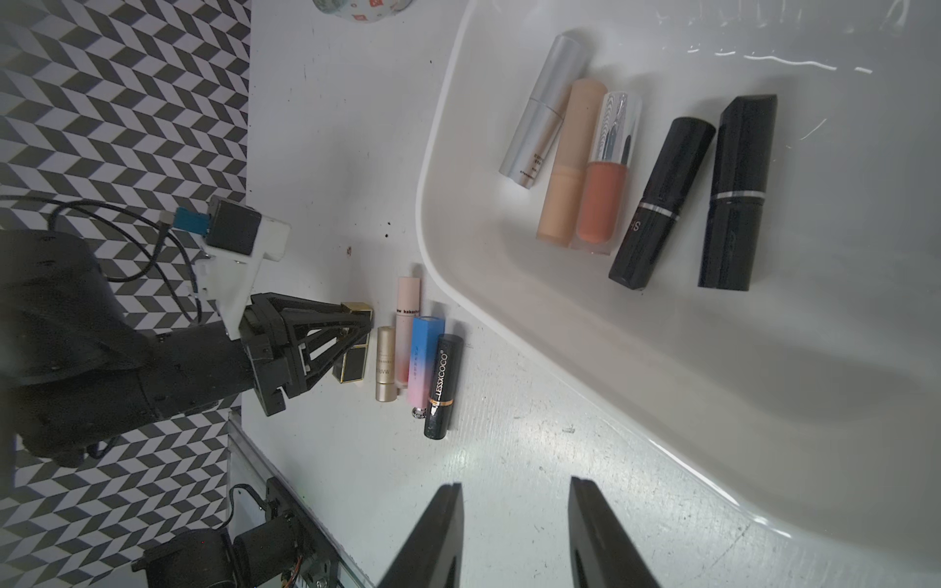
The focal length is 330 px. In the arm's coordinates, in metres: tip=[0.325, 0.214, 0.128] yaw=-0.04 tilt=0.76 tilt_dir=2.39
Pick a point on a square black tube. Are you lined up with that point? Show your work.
Square black tube: pixel (736, 194)
Going straight down, the gripper lands at: (620, 404)
Offset right in the picture ≈ 0.052 m
Offset up in the picture ≈ 0.096 m
Picture right, in the arm's axes = (cos(yaw), sin(yaw)) = (cos(-0.04), sin(-0.04)) = (0.999, -0.040)
Picture up, in the arm's axes = (-sin(yaw), cos(yaw)) = (0.040, 0.999)
Move = offset right × picture right + offset up × picture up = 0.052 × (0.999, -0.040) + 0.096 × (0.040, 0.999) = (0.056, 0.094) m
Goal = tip + move = (0.325, 0.214) + (0.056, 0.094) = (0.381, 0.308) m
Length of the move = √(0.056² + 0.094²) = 0.109 m
Lined up (within 0.02 m)? 0.109 ≥ 0.02, so no
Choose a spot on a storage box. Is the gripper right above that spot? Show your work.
Storage box: pixel (662, 356)
Going straight down, the gripper lands at: (620, 404)
Offset right in the picture ≈ 0.021 m
Offset up in the picture ≈ 0.028 m
Picture right, in the arm's axes = (cos(yaw), sin(yaw)) = (cos(-0.04), sin(-0.04)) = (0.999, -0.040)
Picture up, in the arm's axes = (-sin(yaw), cos(yaw)) = (0.040, 0.999)
Move = offset right × picture right + offset up × picture up = 0.021 × (0.999, -0.040) + 0.028 × (0.040, 0.999) = (0.022, 0.027) m
Goal = tip + move = (0.325, 0.214) + (0.022, 0.027) = (0.347, 0.241) m
Length of the move = √(0.022² + 0.027²) = 0.035 m
Lined up (within 0.02 m)? 0.035 ≥ 0.02, so no
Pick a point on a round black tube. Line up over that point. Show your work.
Round black tube: pixel (662, 204)
Going straight down, the gripper lands at: (620, 404)
Offset right in the picture ≈ 0.024 m
Offset up in the picture ≈ 0.097 m
Picture right, in the arm's axes = (cos(yaw), sin(yaw)) = (cos(-0.04), sin(-0.04)) = (0.999, -0.040)
Picture up, in the arm's axes = (-sin(yaw), cos(yaw)) = (0.040, 0.999)
Move = offset right × picture right + offset up × picture up = 0.024 × (0.999, -0.040) + 0.097 × (0.040, 0.999) = (0.028, 0.096) m
Goal = tip + move = (0.325, 0.214) + (0.028, 0.096) = (0.353, 0.310) m
Length of the move = √(0.028² + 0.096²) = 0.100 m
Lined up already (within 0.02 m)? 0.100 ≥ 0.02, so no
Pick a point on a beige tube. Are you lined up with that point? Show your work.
Beige tube: pixel (567, 162)
Going straight down, the gripper lands at: (620, 404)
Offset right in the picture ≈ -0.024 m
Offset up in the picture ≈ 0.127 m
Picture right, in the arm's axes = (cos(yaw), sin(yaw)) = (cos(-0.04), sin(-0.04)) = (0.999, -0.040)
Picture up, in the arm's axes = (-sin(yaw), cos(yaw)) = (0.040, 0.999)
Move = offset right × picture right + offset up × picture up = -0.024 × (0.999, -0.040) + 0.127 × (0.040, 0.999) = (-0.019, 0.128) m
Goal = tip + move = (0.325, 0.214) + (-0.019, 0.128) = (0.306, 0.342) m
Length of the move = √((-0.019)² + 0.128²) = 0.129 m
Lined up (within 0.02 m)? 0.129 ≥ 0.02, so no
